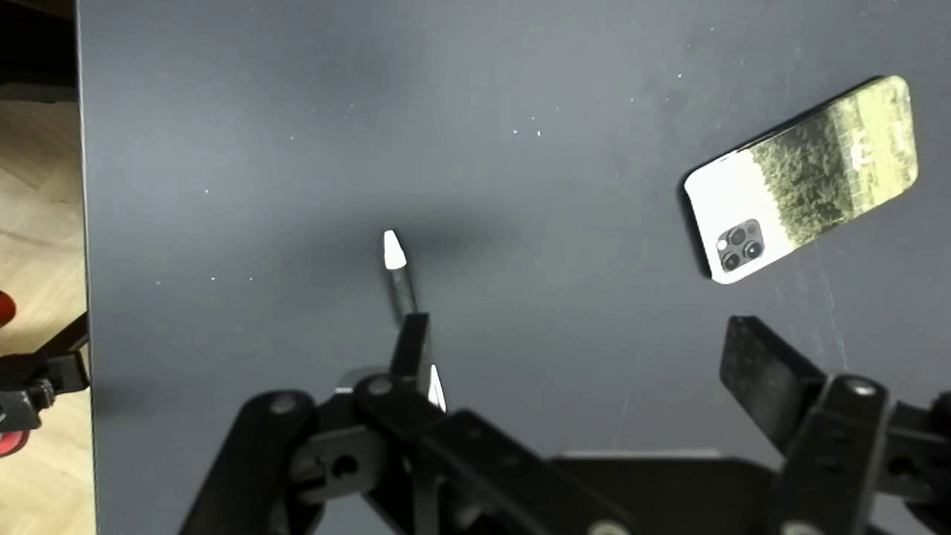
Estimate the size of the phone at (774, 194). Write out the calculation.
Actual span ≈ 15.0 cm
Edges: (699, 234), (911, 124)
Span in pixels = √((911 - 699)² + (234 - 124)²) = 239 px
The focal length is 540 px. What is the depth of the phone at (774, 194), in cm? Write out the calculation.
Depth = focal length · actual span / span in pixels = 540 · 15.0 / 239 = 33.9 cm
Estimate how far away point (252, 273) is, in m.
0.278
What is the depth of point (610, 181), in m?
0.308
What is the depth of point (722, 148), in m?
0.318
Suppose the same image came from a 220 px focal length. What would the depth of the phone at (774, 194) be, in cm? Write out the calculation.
Depth = focal length · actual span / span in pixels = 220 · 15.0 / 239 = 13.8 cm
